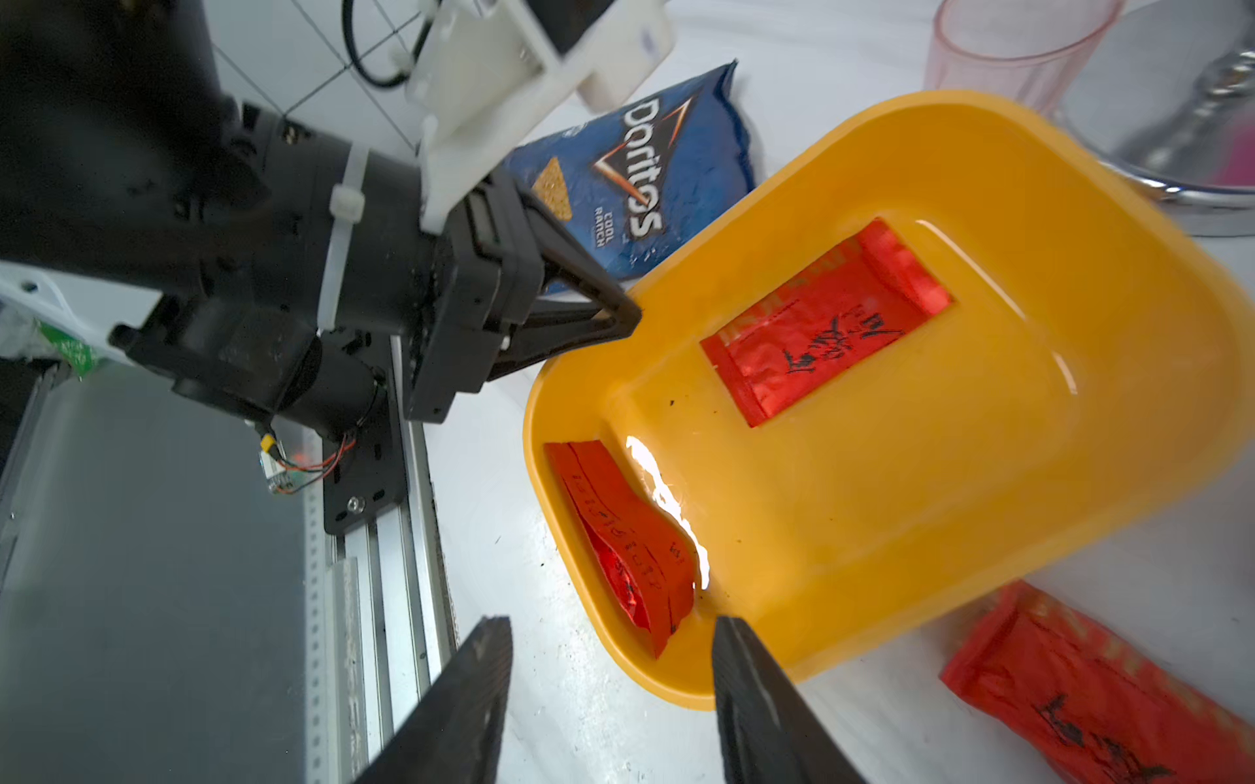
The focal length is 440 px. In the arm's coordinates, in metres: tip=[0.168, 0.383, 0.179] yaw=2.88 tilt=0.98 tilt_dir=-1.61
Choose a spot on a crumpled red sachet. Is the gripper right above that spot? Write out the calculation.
Crumpled red sachet: pixel (631, 543)
Spot straight below the gripper: (703, 641)
Offset right in the image ≈ -0.031 m
Offset up in the image ≈ 0.040 m
Image right, in the arm's axes = (cos(yaw), sin(yaw)) = (cos(2.88), sin(2.88)) = (-0.966, 0.259)
Image up, in the arm's axes = (-sin(yaw), cos(yaw)) = (-0.259, -0.966)
Move = offset right · image right + offset up · image up = -0.031 · (-0.966, 0.259) + 0.040 · (-0.259, -0.966) = (0.020, -0.047) m
Goal = tip + move = (0.168, 0.383) + (0.020, -0.047) = (0.188, 0.336) m
Distance to move = √(0.020² + (-0.047)²) = 0.051 m
Lined up (within 0.02 m)? 0.051 ≥ 0.02, so no
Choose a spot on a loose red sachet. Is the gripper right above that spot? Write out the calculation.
Loose red sachet: pixel (1087, 700)
Spot straight below the gripper: (703, 641)
Offset right in the image ≈ 0.142 m
Offset up in the image ≈ -0.017 m
Image right, in the arm's axes = (cos(yaw), sin(yaw)) = (cos(2.88), sin(2.88)) = (-0.966, 0.259)
Image up, in the arm's axes = (-sin(yaw), cos(yaw)) = (-0.259, -0.966)
Move = offset right · image right + offset up · image up = 0.142 · (-0.966, 0.259) + (-0.017) · (-0.259, -0.966) = (-0.133, 0.053) m
Goal = tip + move = (0.168, 0.383) + (-0.133, 0.053) = (0.035, 0.436) m
Distance to move = √((-0.133)² + 0.053²) = 0.143 m
Lined up (within 0.02 m)? 0.143 ≥ 0.02, so no
